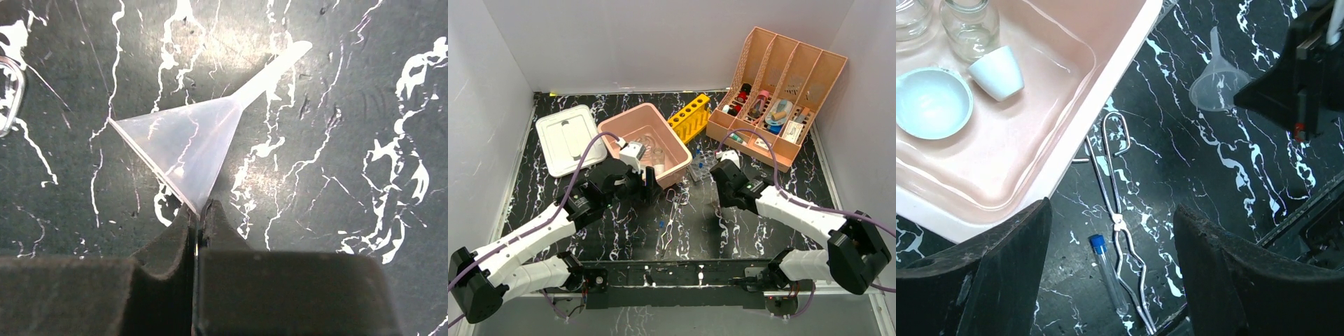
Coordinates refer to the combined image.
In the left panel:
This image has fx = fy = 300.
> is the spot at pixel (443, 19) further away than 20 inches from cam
No.
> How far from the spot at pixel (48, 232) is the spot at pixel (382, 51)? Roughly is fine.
10 inches.
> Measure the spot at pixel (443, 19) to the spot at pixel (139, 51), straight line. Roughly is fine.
7 inches.
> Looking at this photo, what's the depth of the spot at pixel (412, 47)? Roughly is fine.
7 inches.
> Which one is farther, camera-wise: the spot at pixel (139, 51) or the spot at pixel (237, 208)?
The spot at pixel (237, 208).
